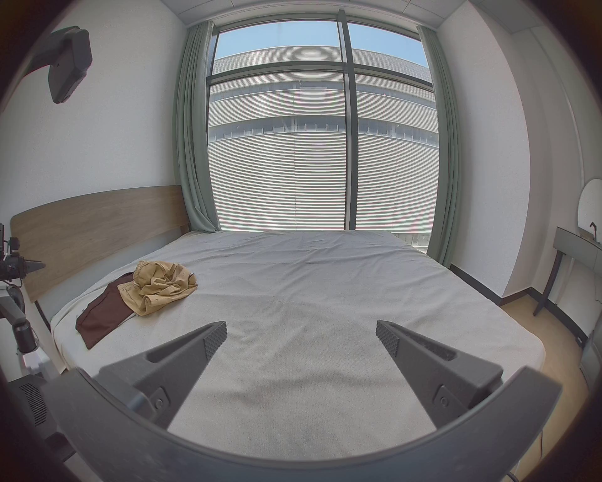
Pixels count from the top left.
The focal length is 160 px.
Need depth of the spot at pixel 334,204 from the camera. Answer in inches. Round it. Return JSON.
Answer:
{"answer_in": 61}
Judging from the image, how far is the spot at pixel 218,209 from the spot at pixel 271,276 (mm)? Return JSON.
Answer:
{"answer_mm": 1157}
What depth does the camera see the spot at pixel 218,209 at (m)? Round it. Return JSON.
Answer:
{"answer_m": 1.50}
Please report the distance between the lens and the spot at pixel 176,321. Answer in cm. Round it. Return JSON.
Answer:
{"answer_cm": 41}
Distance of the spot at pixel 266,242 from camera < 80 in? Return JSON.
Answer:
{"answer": true}
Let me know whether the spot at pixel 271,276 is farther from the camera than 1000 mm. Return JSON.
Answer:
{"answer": false}
